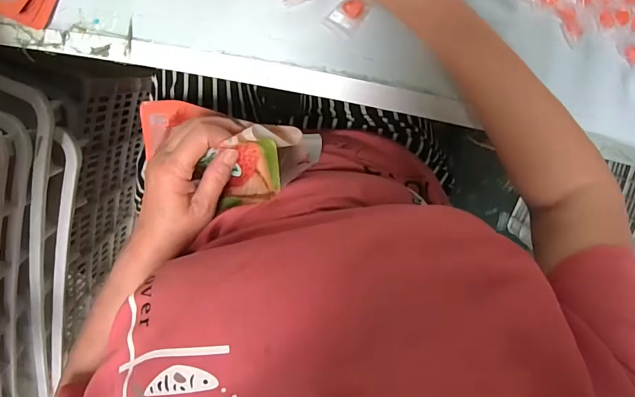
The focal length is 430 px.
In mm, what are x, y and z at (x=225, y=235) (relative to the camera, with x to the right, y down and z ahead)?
(-75, 31, 344)

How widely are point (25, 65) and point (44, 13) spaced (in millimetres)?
247

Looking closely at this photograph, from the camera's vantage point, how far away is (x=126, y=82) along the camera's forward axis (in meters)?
0.788

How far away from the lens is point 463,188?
1.142m

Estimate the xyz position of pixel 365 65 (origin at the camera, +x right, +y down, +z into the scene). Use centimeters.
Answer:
(4.8, -13.1, 40.4)

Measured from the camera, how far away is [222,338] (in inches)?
9.42

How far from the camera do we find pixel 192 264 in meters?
0.282

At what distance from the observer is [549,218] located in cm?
33.7

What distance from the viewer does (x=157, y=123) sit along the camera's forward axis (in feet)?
1.490

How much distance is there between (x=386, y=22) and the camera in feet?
1.300

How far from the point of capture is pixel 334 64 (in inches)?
15.93

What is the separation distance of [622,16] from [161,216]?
21.71 inches

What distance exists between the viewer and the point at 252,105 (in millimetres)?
545

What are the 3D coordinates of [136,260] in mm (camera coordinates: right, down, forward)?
(-161, 59, 354)
